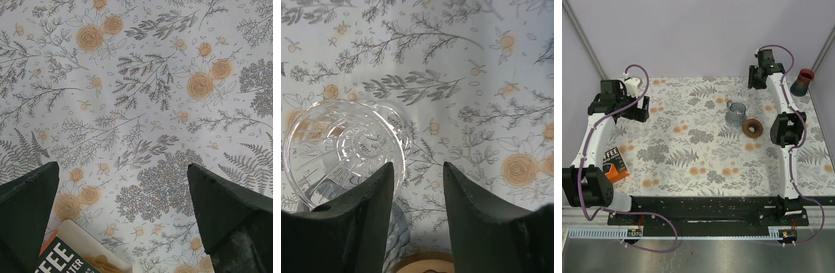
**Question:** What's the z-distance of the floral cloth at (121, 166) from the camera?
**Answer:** 0.345 m.

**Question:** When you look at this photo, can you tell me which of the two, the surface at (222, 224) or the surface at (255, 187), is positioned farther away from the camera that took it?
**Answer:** The surface at (255, 187).

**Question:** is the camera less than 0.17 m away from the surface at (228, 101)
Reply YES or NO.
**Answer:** NO.

